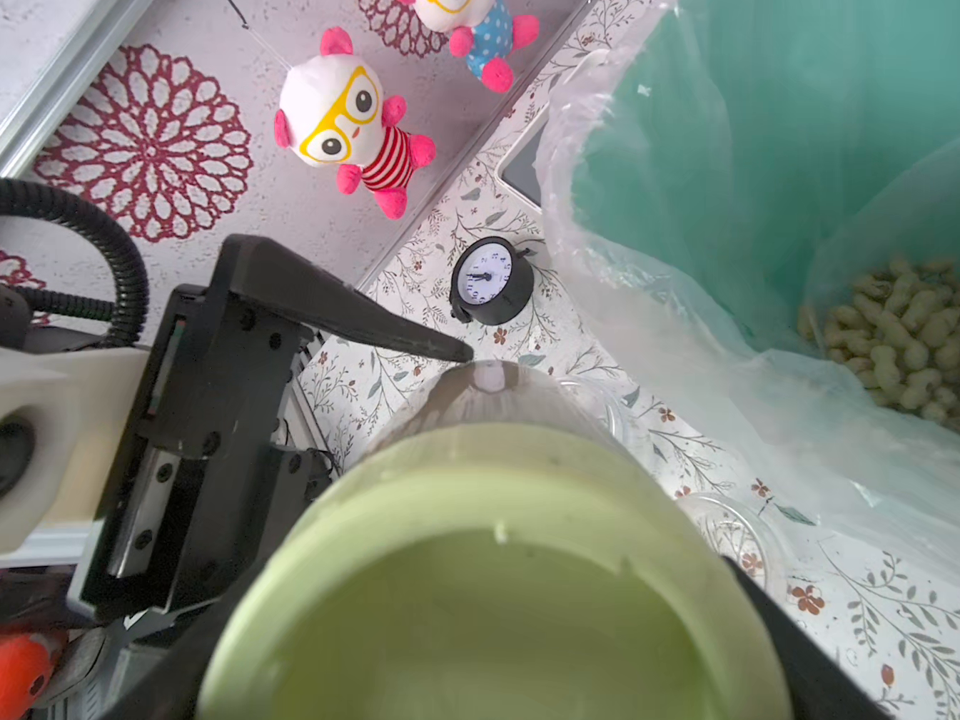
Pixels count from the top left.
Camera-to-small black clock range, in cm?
The small black clock is at a depth of 52.9 cm.
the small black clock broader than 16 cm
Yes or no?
no
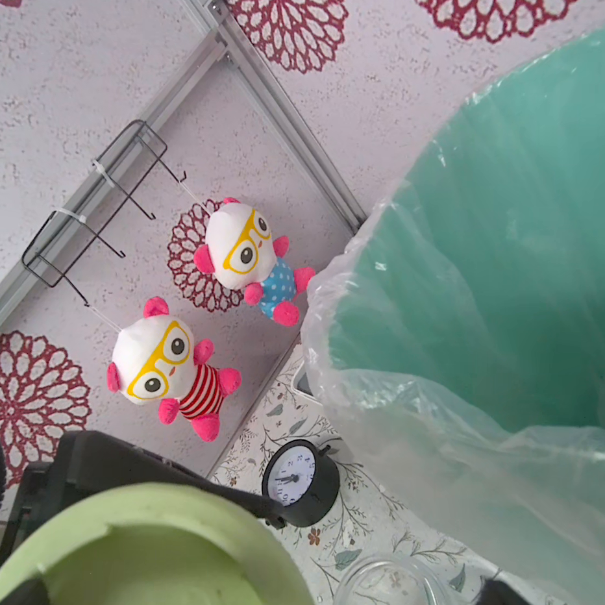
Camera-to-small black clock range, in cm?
The small black clock is at a depth of 50.8 cm.
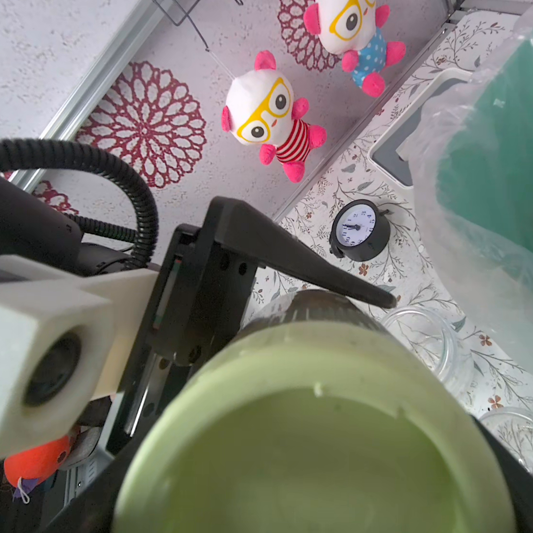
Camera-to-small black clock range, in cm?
The small black clock is at a depth of 50.4 cm.
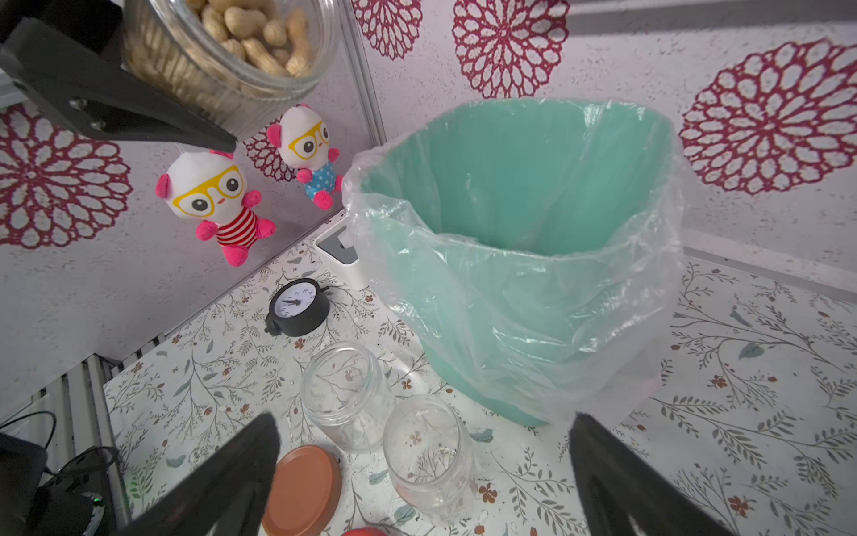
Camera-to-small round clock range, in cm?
The small round clock is at a depth of 48.8 cm.
